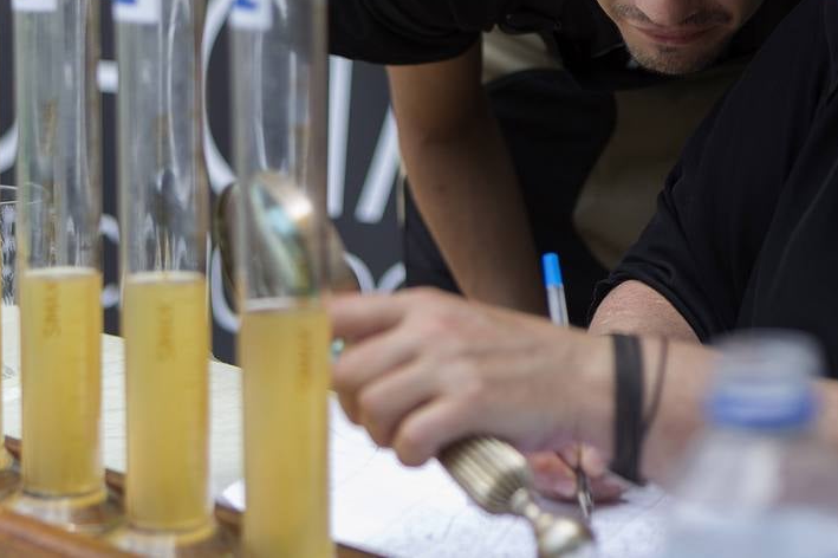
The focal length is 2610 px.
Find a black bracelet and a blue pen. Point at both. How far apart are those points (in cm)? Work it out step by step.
Black bracelet: pixel (627, 407), depth ≈ 103.1 cm
Blue pen: pixel (562, 319), depth ≈ 118.2 cm
Difference across the image ≈ 3.0 cm
Depth difference = 118.2 − 103.1 = 15.1 cm
Distance = √(difference across the image² + depth difference²) = √(3.0² + 15.1²) = 15.4 cm
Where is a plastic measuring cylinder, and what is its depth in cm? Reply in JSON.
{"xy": [163, 183], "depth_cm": 102.9}
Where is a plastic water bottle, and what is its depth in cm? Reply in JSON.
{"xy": [767, 464], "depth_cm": 82.7}
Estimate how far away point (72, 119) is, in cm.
107.0
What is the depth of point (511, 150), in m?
2.012
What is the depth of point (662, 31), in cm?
147.1
